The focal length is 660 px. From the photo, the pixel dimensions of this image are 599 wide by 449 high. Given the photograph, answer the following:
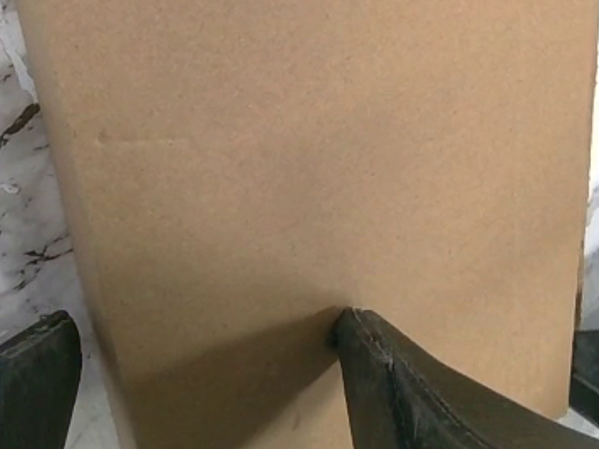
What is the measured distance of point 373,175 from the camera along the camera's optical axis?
14.2 cm

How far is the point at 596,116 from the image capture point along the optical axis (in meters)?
0.23

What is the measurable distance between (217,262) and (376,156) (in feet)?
0.14

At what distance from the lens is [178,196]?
121 mm

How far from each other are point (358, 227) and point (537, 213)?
0.182 ft

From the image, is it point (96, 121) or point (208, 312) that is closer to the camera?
point (96, 121)

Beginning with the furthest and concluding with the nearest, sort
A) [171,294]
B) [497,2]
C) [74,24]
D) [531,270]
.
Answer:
[531,270]
[497,2]
[171,294]
[74,24]

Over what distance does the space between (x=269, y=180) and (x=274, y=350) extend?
38mm

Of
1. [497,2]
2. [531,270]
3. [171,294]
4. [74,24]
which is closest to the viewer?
[74,24]

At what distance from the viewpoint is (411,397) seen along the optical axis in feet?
0.31

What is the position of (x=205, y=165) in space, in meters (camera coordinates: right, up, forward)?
(-0.018, 0.011, 0.122)

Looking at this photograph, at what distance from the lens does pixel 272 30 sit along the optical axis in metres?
0.12

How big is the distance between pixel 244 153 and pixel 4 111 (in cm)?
5.1

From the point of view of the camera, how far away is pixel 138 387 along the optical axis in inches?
4.99

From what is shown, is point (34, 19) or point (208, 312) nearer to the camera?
point (34, 19)

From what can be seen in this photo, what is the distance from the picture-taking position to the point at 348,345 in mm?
143

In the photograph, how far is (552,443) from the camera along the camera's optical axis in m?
0.08

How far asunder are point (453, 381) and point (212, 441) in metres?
0.06

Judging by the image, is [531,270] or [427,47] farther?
[531,270]

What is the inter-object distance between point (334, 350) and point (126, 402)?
4.8 centimetres

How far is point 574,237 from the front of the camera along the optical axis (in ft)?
0.60

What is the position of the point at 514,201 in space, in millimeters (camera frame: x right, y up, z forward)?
(52, 5, 167)

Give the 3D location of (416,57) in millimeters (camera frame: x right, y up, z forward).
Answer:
(24, 35, 140)
